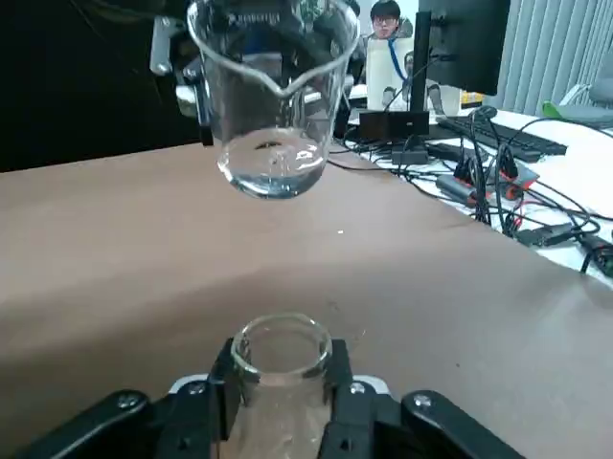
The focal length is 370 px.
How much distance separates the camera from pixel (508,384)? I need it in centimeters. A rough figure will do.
32
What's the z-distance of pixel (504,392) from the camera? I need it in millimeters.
316
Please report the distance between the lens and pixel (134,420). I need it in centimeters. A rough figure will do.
10
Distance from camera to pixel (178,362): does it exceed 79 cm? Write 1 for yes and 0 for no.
0
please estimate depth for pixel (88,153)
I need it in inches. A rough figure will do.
44
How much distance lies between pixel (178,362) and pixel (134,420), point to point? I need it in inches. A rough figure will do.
12
